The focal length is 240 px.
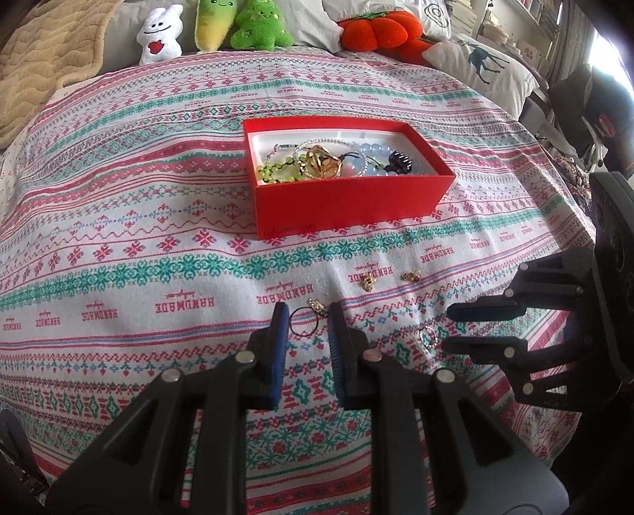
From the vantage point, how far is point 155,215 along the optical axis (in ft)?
0.539

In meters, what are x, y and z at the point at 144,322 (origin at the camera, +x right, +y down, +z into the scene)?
(-0.103, 0.046, 0.126)

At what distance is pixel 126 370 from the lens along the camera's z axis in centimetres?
10.9

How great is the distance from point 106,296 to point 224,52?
1.538 ft

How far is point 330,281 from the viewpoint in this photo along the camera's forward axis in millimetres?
171

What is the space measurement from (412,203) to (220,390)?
20.3 cm

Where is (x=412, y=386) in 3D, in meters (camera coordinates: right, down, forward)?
(0.035, 0.045, 0.065)

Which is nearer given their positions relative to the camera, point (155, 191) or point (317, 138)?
point (155, 191)

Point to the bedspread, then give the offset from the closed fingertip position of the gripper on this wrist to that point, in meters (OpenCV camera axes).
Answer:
[118,246], offset (-0.139, -0.038, 0.012)

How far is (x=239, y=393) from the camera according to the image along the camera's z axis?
6.2 centimetres

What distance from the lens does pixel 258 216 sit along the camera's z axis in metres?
0.164

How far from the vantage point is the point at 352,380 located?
69 millimetres

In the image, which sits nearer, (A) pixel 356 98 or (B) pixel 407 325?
(B) pixel 407 325

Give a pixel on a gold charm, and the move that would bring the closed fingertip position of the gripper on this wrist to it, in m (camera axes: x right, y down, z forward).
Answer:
(317, 307), offset (0.008, 0.004, 0.032)

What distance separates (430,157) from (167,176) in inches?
9.97

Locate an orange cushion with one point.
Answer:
(380, 28)

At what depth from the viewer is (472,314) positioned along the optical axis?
0.136m

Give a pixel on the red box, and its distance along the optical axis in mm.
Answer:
[349,197], 172 mm

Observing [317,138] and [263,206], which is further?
[317,138]

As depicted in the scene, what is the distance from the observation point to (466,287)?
183 millimetres

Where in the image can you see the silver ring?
(428, 337)

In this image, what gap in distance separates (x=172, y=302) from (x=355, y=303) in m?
0.122

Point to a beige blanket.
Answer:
(40, 59)
